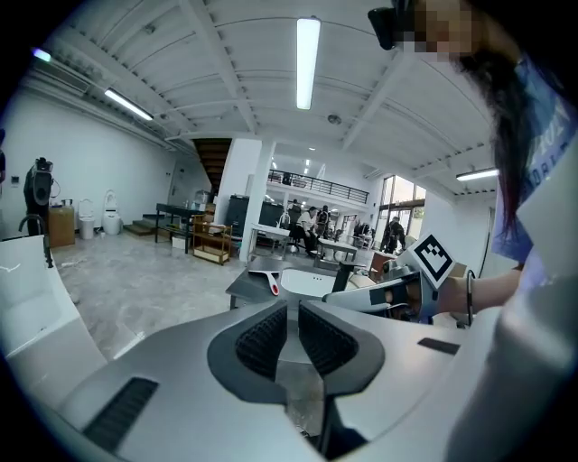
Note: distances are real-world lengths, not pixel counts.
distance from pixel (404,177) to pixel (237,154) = 408.7 cm
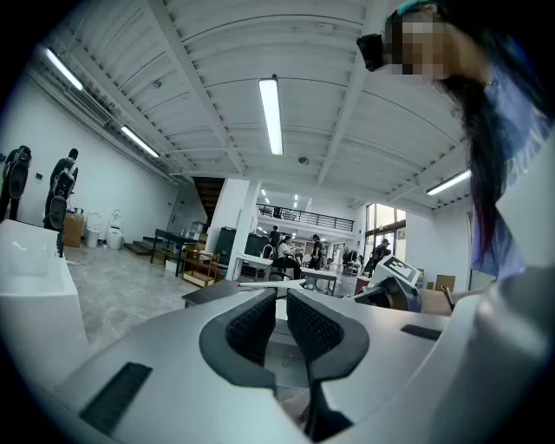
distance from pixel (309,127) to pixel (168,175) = 478.3 cm
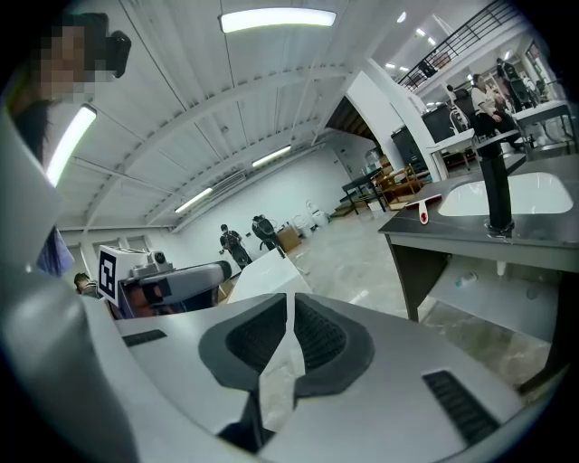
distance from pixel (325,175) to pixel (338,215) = 171.3 cm
